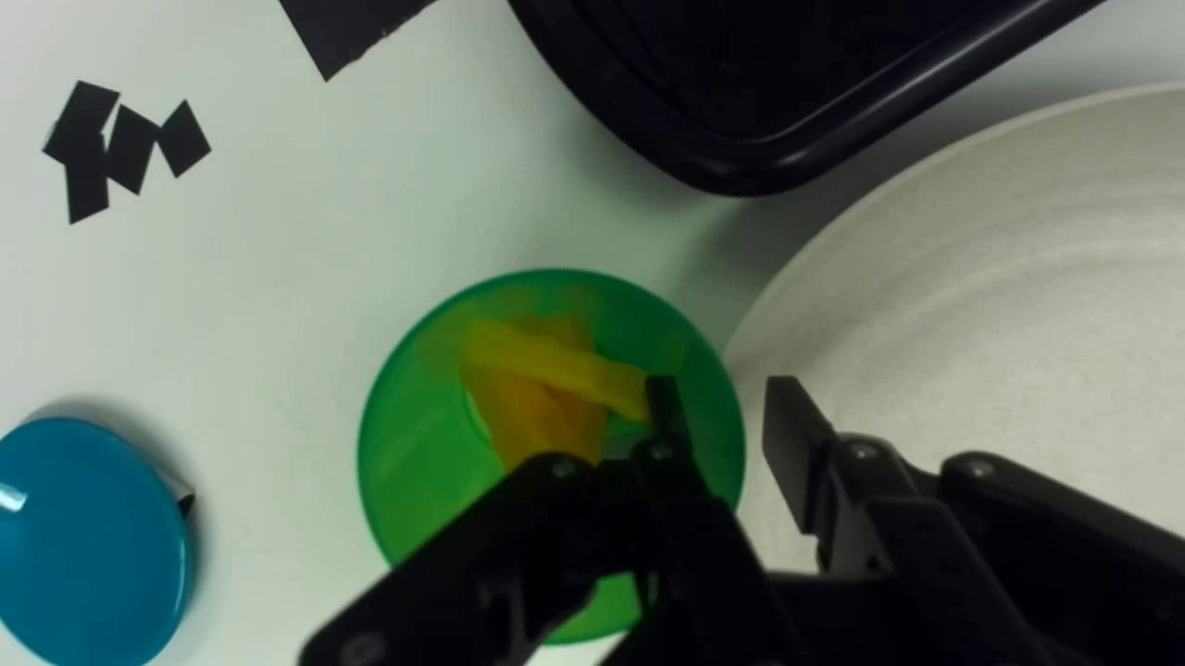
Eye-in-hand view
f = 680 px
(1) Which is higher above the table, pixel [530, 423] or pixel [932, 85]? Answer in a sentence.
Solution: The one that's higher is pixel [530, 423].
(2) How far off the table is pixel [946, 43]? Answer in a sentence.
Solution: Pixel [946, 43] is 1.2 in above the table.
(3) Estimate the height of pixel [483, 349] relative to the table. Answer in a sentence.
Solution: Measured up from the table, pixel [483, 349] is at 1.8 in.
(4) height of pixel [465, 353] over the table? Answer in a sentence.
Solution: Pixel [465, 353] is 1.7 in above the table.
